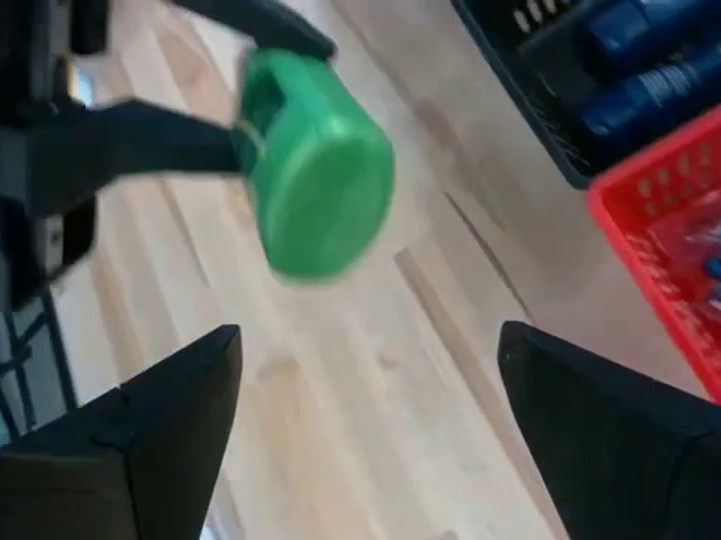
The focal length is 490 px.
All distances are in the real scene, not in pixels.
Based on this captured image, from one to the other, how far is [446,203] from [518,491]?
0.146 meters

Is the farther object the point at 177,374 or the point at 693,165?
the point at 693,165

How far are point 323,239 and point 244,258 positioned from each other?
0.810 ft

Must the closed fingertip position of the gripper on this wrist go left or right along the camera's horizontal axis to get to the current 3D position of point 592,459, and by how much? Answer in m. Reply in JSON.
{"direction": "right", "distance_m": 0.031}

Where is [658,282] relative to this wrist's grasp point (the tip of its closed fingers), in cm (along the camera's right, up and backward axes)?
(9.7, 1.4, -6.4)

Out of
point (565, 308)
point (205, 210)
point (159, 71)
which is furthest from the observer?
point (159, 71)

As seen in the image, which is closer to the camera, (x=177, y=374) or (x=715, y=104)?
(x=177, y=374)

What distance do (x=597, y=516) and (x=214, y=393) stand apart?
2.59 inches

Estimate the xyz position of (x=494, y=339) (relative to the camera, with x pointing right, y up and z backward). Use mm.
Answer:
(66, -34, -245)

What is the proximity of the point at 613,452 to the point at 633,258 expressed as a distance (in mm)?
115

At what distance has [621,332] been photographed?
0.218m

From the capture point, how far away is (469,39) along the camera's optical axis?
27.0cm

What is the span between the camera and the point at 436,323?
0.261m

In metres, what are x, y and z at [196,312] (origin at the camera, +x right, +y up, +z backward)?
(-0.121, -0.031, -0.354)

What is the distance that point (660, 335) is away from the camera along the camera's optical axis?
0.210 meters

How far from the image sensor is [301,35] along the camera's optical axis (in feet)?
0.425

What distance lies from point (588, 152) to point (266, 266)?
0.201 m

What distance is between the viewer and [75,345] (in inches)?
16.88

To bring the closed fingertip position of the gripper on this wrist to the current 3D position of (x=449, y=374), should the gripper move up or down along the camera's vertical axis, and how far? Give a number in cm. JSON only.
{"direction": "down", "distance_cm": 3.5}

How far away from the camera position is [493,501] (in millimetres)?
236

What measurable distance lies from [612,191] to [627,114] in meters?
0.045

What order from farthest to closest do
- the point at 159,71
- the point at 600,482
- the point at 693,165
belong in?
the point at 159,71
the point at 693,165
the point at 600,482

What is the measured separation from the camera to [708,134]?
0.164m

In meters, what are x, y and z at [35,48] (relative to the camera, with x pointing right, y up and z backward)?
(-0.095, 0.065, -0.137)

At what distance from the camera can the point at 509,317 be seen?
9.54 inches

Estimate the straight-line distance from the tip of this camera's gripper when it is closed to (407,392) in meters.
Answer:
0.163

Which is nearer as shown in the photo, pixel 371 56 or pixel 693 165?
pixel 693 165
